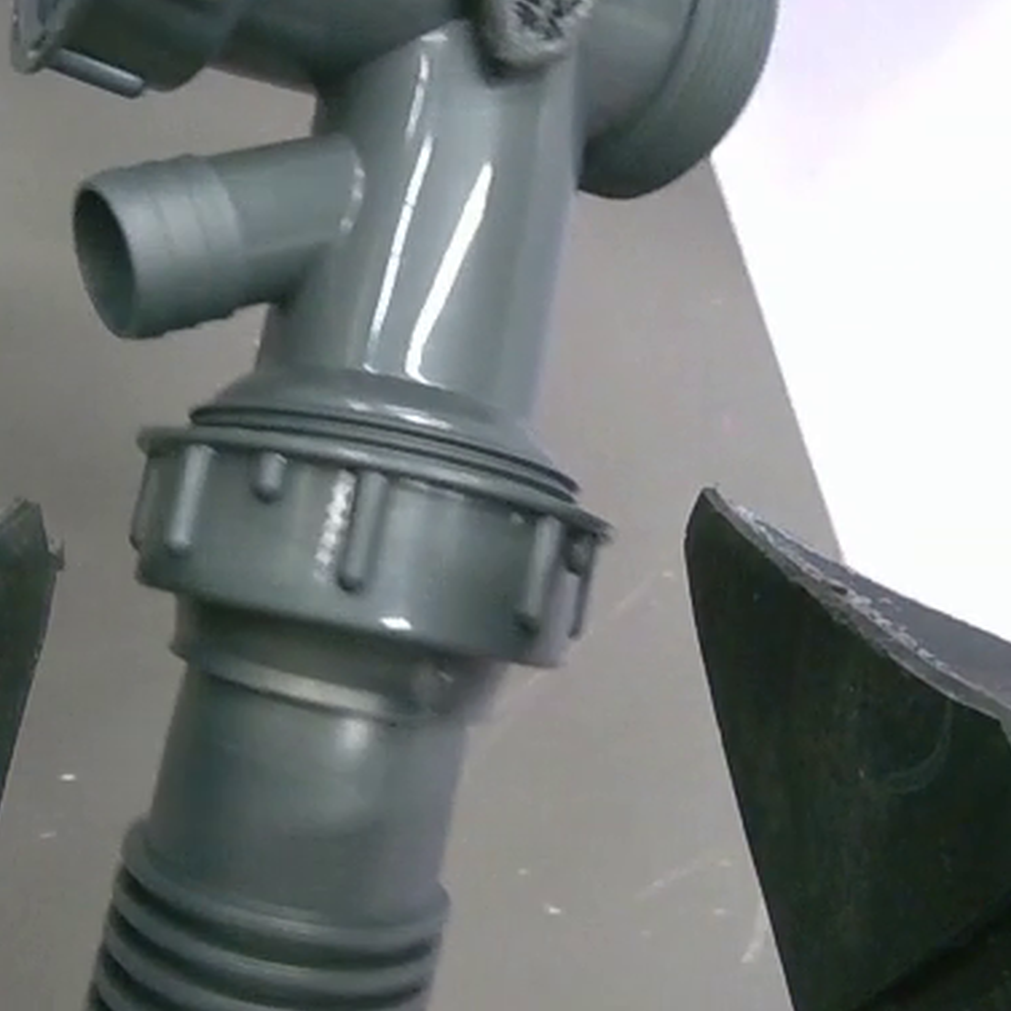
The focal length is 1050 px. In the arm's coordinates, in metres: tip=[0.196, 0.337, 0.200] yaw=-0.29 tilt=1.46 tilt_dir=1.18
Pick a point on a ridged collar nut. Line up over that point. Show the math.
Ridged collar nut: pixel (363, 537)
Where the gripper would land: (373, 524)
Error right in the image ≈ -0.016 m
Error up in the image ≈ -0.012 m
Image right, in the arm's axes = (cos(yaw), sin(yaw)) = (cos(-0.29), sin(-0.29)) = (0.958, -0.286)
Image up, in the arm's axes = (-sin(yaw), cos(yaw)) = (0.286, 0.958)
Move = error right × image right + error up × image up = -0.016 × (0.958, -0.286) + (-0.012) × (0.286, 0.958) = (-0.019, -0.007) m
Goal = tip + move = (0.196, 0.337) + (-0.019, -0.007) = (0.177, 0.330) m
Distance to move = √((-0.019)² + (-0.007)²) = 0.02025 m
Lined up already (within 0.02 m)? 0.02025 ≥ 0.02, so no
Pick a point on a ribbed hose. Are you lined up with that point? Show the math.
Ribbed hose: pixel (264, 934)
Where the gripper would land: (373, 524)
Error right in the image ≈ -0.008 m
Error up in the image ≈ -0.053 m
Image right, in the arm's axes = (cos(yaw), sin(yaw)) = (cos(-0.29), sin(-0.29)) = (0.958, -0.286)
Image up, in the arm's axes = (-sin(yaw), cos(yaw)) = (0.286, 0.958)
Move = error right × image right + error up × image up = -0.008 × (0.958, -0.286) + (-0.053) × (0.286, 0.958) = (-0.023, -0.048) m
Goal = tip + move = (0.196, 0.337) + (-0.023, -0.048) = (0.173, 0.289) m
Distance to move = √((-0.023)² + (-0.048)²) = 0.053 m
Lined up (within 0.02 m)? 0.053 ≥ 0.02, so no
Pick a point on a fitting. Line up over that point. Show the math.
Fitting: pixel (441, 186)
Where the gripper would land: (373, 524)
Error right in the image ≈ -0.013 m, ignoring height (the point only appears right of the landing spot because of the viewpoint)
Error up in the image ≈ 0.036 m
Image right, in the arm's axes = (cos(yaw), sin(yaw)) = (cos(-0.29), sin(-0.29)) = (0.958, -0.286)
Image up, in the arm's axes = (-sin(yaw), cos(yaw)) = (0.286, 0.958)
Move = error right × image right + error up × image up = -0.013 × (0.958, -0.286) + 0.036 × (0.286, 0.958) = (-0.002, 0.038) m
Goal = tip + move = (0.196, 0.337) + (-0.002, 0.038) = (0.194, 0.375) m
Distance to move = √((-0.002)² + 0.038²) = 0.038 m
Lined up already (within 0.02 m)? 0.038 ≥ 0.02, so no
